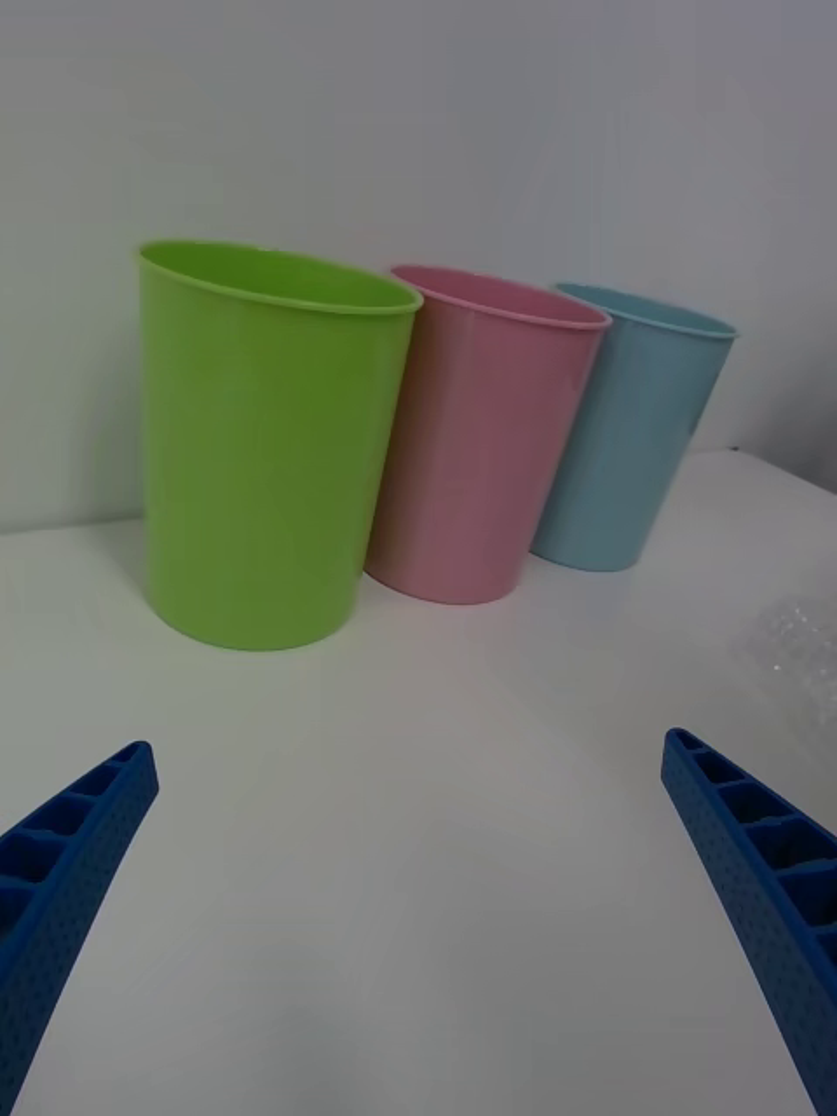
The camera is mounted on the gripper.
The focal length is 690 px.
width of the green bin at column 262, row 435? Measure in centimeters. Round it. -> 14 centimeters.
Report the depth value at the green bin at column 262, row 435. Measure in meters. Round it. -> 0.35 meters.
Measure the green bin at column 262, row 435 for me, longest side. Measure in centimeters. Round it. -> 25 centimeters.
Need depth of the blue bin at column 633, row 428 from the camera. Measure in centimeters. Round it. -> 56 centimeters.
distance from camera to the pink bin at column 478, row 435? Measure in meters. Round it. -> 0.45 meters.
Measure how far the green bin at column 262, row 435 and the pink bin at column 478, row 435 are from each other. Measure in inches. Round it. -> 6 inches.
